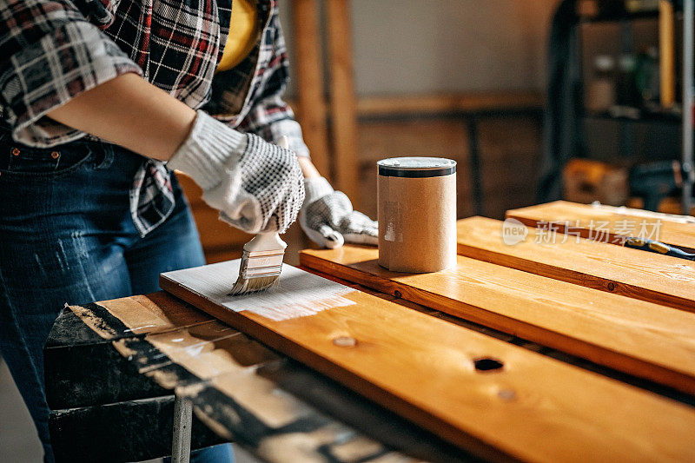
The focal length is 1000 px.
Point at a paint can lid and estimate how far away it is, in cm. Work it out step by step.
Location: (416, 167)
Opposite edges: (378, 167), (455, 167)
Size in pixels = 455 - 378 = 77 px
Real size ≈ 9.6 cm
Distance = focal length * real size / size in pixels = 1000 * 9.6 / 77 = 124.7 cm
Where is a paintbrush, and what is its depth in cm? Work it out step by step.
Location: (261, 258)
Opposite edges: (252, 291), (287, 138)
Size in pixels = sqrt((287 - 252)^2 + (291 - 138)^2) = 157 px
Real size ≈ 18.6 cm
Distance = focal length * real size / size in pixels = 1000 * 18.6 / 157 = 118.5 cm
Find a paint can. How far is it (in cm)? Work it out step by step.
Location: (417, 214)
Opposite edges: (415, 156), (418, 272)
Size in pixels = sqrt((418 - 415)^2 + (272 - 156)^2) = 116 px
Real size ≈ 14.5 cm
Distance = focal length * real size / size in pixels = 1000 * 14.5 / 116 = 125.0 cm
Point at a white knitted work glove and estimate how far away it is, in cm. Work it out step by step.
Location: (241, 175)
Opposite edges: (188, 137), (295, 214)
Size in pixels = sqrt((295 - 188)^2 + (214 - 137)^2) = 132 px
Real size ≈ 14.6 cm
Distance = focal length * real size / size in pixels = 1000 * 14.6 / 132 = 110.6 cm
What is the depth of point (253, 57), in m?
1.452
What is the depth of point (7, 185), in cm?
130.2
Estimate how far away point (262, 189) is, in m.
1.102
